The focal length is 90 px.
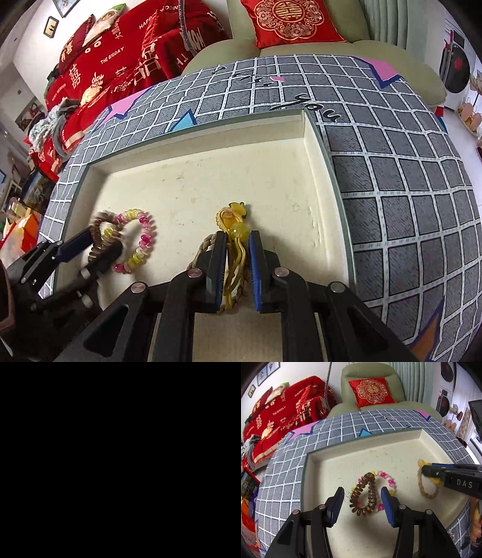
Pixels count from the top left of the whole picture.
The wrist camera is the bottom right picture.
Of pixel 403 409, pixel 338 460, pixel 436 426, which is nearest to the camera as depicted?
pixel 338 460

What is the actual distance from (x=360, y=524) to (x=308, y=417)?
82.0 centimetres

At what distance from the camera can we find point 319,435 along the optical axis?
264mm

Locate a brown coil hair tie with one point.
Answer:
[364, 493]

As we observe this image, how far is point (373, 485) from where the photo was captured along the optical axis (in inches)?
5.30

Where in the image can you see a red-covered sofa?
[286,411]

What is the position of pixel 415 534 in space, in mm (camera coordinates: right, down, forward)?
(77, 101, 89)

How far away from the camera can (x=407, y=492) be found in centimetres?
13.2

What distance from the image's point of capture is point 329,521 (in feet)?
0.21

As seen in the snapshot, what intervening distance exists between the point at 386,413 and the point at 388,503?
36.3cm

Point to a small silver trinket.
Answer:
(451, 535)

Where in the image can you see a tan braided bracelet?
(427,494)

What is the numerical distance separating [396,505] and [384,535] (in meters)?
0.06

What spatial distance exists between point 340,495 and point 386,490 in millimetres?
53

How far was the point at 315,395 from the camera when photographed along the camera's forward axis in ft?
2.35

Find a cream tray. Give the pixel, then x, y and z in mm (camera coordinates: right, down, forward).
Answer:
(346,458), at (-33, -14, 188)

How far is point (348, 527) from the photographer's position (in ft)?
0.35

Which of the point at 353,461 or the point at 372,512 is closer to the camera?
the point at 372,512

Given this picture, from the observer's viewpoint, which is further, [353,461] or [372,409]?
[372,409]

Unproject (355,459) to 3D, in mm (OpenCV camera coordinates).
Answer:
(-13, -11, 184)

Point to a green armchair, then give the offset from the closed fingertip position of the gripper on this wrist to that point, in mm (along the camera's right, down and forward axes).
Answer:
(376, 386), offset (141, -825, 542)

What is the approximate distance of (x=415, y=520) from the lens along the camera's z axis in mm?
60

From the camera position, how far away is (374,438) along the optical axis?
186 mm
